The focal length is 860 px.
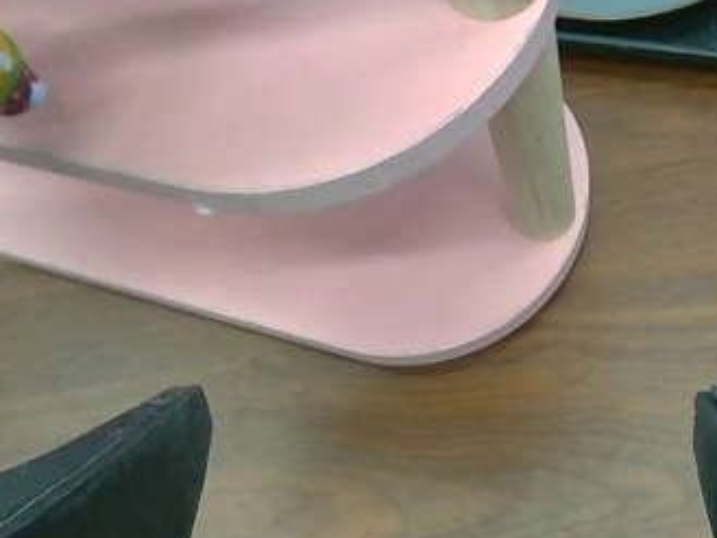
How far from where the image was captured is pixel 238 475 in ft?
1.414

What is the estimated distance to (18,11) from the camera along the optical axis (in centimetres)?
31.4

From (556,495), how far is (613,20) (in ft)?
0.843

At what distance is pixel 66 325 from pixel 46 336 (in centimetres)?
1.3

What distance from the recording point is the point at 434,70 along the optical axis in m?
0.255

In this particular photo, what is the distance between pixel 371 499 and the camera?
407mm

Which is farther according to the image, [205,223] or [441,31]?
[205,223]

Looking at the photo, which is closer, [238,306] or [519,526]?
[519,526]

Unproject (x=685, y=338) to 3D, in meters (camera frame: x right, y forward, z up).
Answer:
(0.156, 0.395, -0.033)

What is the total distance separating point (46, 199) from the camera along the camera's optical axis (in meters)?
0.498

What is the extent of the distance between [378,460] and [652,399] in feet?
0.440

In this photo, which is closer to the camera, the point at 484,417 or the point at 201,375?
the point at 484,417

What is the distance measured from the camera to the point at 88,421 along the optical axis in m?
0.467

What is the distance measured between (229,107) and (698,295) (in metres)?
0.249

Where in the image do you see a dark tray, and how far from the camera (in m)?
(700, 38), 0.450 m

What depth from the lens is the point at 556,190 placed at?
0.364 meters

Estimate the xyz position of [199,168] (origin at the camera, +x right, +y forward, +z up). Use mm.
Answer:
(-47, 266, 30)

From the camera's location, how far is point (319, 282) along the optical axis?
0.429 m
